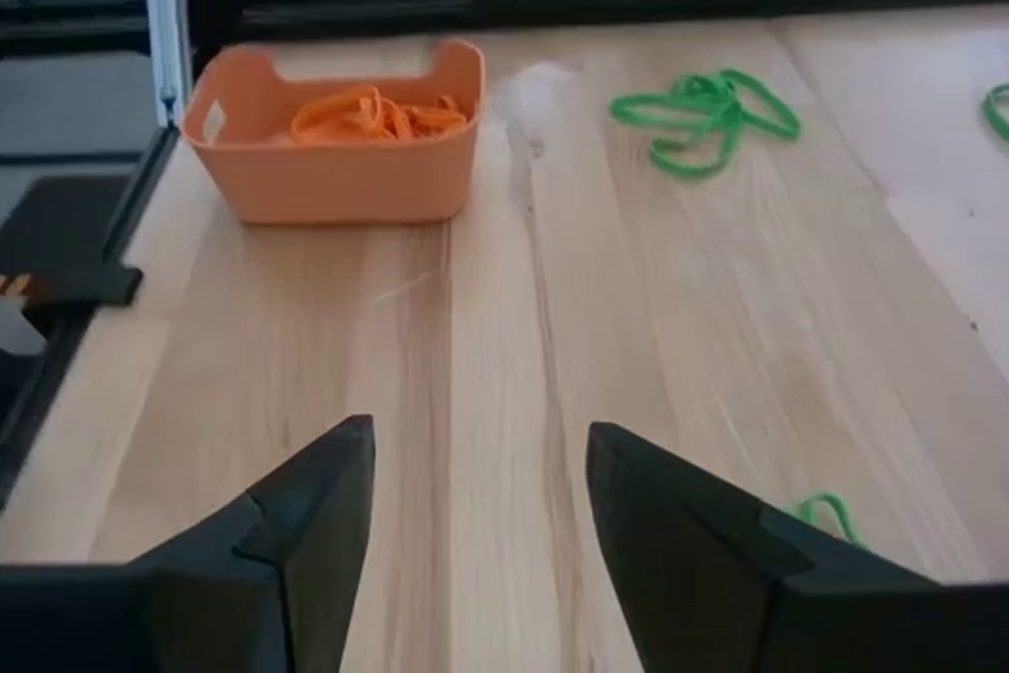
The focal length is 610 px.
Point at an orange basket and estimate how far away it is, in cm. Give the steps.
Location: (378, 181)
Edges: (183, 135), (476, 130)
Apparent span = √((476 - 183)² + (135 - 130)²) = 293 px
True span ≈ 14.8 cm
Distance = focal length · true span / apparent span = 610 · 14.8 / 293 = 30.8 cm
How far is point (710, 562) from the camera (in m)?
0.069
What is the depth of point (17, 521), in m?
0.245
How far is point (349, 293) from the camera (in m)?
0.310
